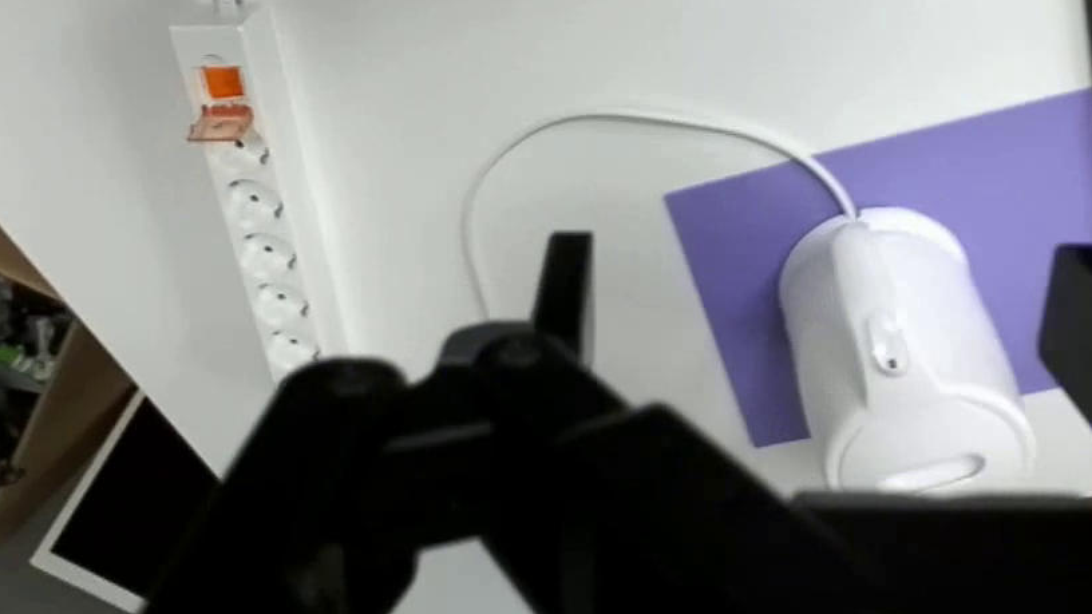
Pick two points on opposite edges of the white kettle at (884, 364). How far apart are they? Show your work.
True size ~ 12.6 cm
Edge pixels: (802, 391), (994, 330)
Apparent size = sqrt((994 - 802)**2 + (391 - 330)**2) = 201 px
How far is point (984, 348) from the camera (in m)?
0.591
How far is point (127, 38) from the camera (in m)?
0.632
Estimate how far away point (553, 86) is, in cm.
65.7
